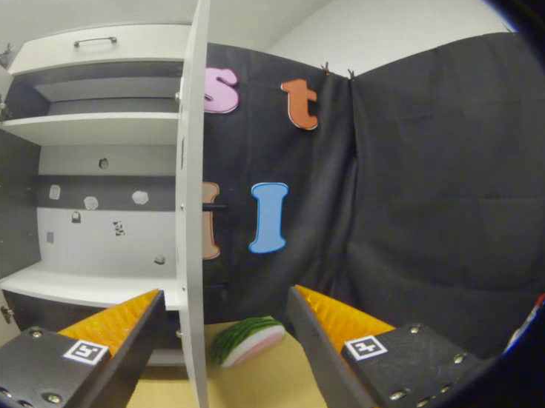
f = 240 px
Estimate depth: the spot at pixel 213,223. (in mm) Answer in a sentence. -> From the viewpoint of this photo, the spot at pixel 213,223 is 771 millimetres away.
Quick one: the spot at pixel 216,281 or the spot at pixel 340,283, which is farther out from the camera? Answer in a sentence. -> From the camera's viewpoint, the farther of the spot at pixel 340,283 and the spot at pixel 216,281 is the spot at pixel 340,283.
Which of the spot at pixel 117,343 or the spot at pixel 225,47 is the shorter distance from the camera? Answer in a sentence. -> In this photo, of the spot at pixel 117,343 and the spot at pixel 225,47, the one closer to the camera is the spot at pixel 117,343.
For the log: distance between the spot at pixel 225,47 and the spot at pixel 42,78 (mm)? Answer in a sentence. -> Going straight from the spot at pixel 225,47 to the spot at pixel 42,78 covers 753 millimetres.
Nearer to camera: the spot at pixel 398,251, or the spot at pixel 42,78? Answer in a sentence. -> Between the spot at pixel 398,251 and the spot at pixel 42,78, the one closer to the camera is the spot at pixel 42,78.
